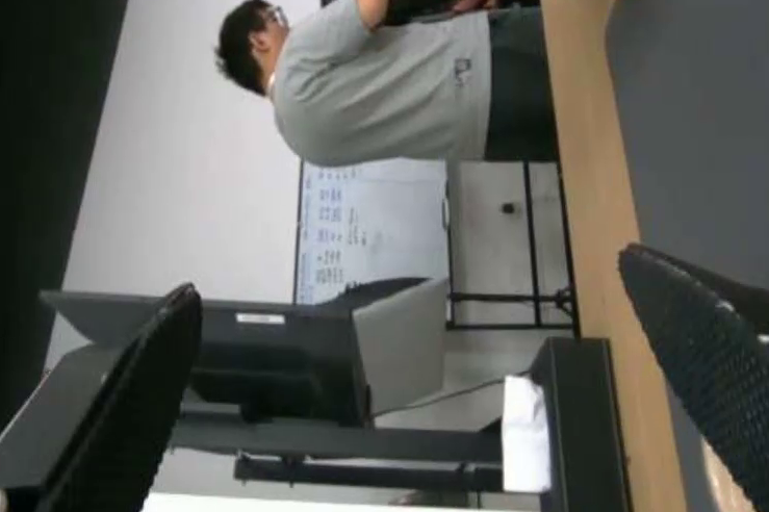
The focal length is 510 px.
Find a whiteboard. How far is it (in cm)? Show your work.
Pixel: (374, 221)
Edge pixels: (298, 232), (446, 230)
Size in pixels = √((446 - 298)² + (232 - 230)²) = 148 px
True size ≈ 94.5 cm
Depth = focal length · true size / size in pixels = 510 · 94.5 / 148 = 325.6 cm
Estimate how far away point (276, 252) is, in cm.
330.3
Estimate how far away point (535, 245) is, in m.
3.44
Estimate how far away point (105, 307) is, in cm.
88.4
